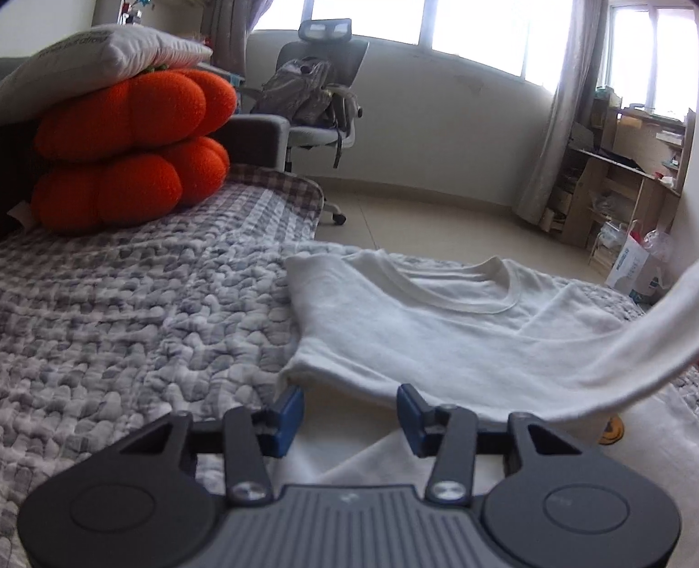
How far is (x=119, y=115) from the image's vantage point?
0.336 metres

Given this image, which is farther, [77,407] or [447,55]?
[447,55]

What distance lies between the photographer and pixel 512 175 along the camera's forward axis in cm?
219.2

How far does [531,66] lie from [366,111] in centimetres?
130.7

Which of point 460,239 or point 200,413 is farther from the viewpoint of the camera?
point 460,239

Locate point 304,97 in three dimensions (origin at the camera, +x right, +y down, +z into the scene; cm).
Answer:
(-19.2, -81.8, 132.3)

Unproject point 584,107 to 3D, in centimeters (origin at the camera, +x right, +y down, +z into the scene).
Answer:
(173.2, -135.7, 183.2)

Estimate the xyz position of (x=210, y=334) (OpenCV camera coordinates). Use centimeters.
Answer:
(-9.2, 3.2, 21.0)

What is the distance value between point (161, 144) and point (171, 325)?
13.32 inches

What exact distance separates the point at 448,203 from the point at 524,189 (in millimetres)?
590

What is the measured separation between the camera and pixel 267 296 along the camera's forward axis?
25.3 cm

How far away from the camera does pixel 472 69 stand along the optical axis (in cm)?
184.0

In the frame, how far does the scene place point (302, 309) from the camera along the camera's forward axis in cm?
22.0

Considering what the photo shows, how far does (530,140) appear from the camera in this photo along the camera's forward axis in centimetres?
206.5

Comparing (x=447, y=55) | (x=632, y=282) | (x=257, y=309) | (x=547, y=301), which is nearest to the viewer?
(x=257, y=309)

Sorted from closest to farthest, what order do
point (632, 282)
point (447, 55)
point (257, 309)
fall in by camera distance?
point (257, 309) → point (632, 282) → point (447, 55)

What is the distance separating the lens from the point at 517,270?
0.331 metres

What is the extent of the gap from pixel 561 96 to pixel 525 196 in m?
0.814

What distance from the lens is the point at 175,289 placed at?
0.273 m

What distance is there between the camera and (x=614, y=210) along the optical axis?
1.725m

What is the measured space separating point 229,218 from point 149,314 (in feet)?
0.810

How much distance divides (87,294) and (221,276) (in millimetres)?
138
